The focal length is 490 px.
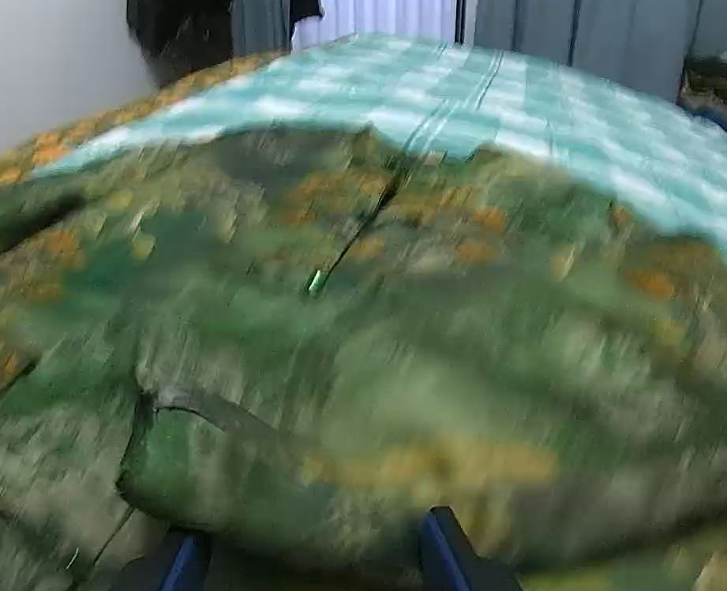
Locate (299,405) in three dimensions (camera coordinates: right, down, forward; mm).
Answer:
(-25, 43, 186)

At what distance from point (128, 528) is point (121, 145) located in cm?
57.9

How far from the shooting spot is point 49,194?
14.82 inches

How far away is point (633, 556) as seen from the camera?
142 millimetres

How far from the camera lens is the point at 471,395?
190 millimetres

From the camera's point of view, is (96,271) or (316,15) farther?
(316,15)

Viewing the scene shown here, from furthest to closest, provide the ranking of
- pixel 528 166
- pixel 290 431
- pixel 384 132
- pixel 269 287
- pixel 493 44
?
1. pixel 493 44
2. pixel 384 132
3. pixel 528 166
4. pixel 269 287
5. pixel 290 431

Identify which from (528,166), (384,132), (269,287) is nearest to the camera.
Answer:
(269,287)

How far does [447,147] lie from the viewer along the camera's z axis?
570 millimetres

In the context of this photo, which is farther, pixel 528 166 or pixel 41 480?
pixel 528 166

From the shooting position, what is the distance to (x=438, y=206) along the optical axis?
37.2cm

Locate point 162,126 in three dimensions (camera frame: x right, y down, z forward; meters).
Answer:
(-0.280, -0.256, 0.638)

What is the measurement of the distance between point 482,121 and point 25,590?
75.7 centimetres

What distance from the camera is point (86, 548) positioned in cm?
13.0

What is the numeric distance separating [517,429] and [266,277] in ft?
0.568

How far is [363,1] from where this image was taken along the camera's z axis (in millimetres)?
3351

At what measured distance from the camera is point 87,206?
372 mm

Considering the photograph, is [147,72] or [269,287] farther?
[147,72]

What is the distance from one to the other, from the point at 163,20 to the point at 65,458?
2489mm

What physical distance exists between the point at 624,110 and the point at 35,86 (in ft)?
7.135

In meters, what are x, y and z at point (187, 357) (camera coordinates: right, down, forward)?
(-0.081, 0.028, 0.216)

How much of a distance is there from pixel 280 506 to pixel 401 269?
0.190 meters

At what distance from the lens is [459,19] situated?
2286mm
